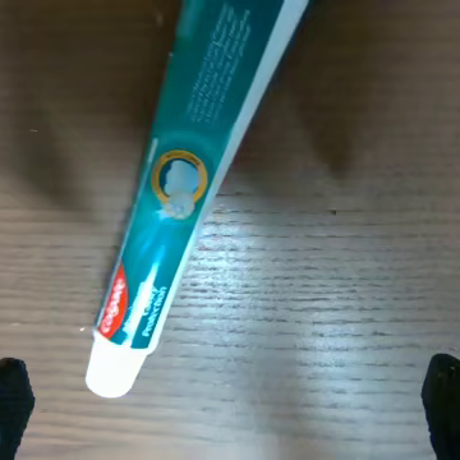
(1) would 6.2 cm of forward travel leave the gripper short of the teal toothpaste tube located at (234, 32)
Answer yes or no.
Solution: no
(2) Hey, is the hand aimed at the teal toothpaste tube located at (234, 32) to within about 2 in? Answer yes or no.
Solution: no
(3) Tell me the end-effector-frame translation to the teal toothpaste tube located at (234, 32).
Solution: right: 0.5 cm, up: 7.1 cm, forward: 4.2 cm
